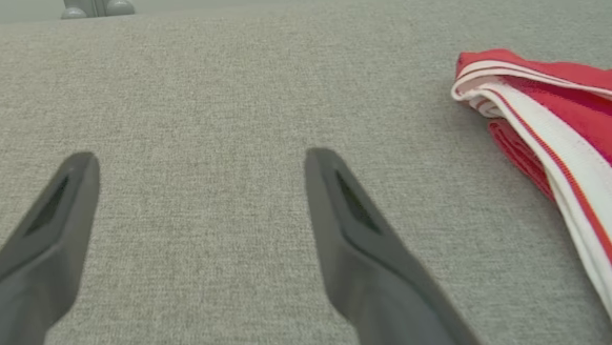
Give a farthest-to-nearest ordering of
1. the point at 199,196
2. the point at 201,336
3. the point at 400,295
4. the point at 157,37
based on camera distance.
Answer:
the point at 157,37, the point at 199,196, the point at 201,336, the point at 400,295

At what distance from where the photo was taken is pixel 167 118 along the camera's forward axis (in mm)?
265

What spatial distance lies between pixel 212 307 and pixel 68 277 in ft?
0.38

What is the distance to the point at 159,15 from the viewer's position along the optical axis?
388 mm

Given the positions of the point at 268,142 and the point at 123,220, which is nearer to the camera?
the point at 123,220

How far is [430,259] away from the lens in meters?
0.21

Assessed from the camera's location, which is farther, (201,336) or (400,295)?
(201,336)

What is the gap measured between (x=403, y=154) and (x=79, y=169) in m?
0.18

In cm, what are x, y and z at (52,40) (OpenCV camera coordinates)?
(-18.2, -9.5, 34.5)

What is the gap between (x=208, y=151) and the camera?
0.25 metres

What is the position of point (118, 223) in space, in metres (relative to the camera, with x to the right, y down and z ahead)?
(-0.078, 0.022, 0.212)

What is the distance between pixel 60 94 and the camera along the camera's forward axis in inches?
10.97

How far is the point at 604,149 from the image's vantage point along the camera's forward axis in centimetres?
23.4

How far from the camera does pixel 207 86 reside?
291 mm

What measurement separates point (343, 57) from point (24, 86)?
0.639ft

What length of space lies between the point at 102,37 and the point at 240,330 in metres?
0.25

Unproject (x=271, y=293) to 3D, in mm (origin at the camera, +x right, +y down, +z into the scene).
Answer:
(-13, 44, 196)

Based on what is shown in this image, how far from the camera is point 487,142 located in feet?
0.87

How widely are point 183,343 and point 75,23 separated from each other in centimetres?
29.4

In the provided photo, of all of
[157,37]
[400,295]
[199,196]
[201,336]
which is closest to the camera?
[400,295]

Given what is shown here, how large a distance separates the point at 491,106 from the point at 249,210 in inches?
4.78

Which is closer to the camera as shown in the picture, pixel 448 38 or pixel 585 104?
pixel 585 104

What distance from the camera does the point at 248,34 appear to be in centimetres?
34.8
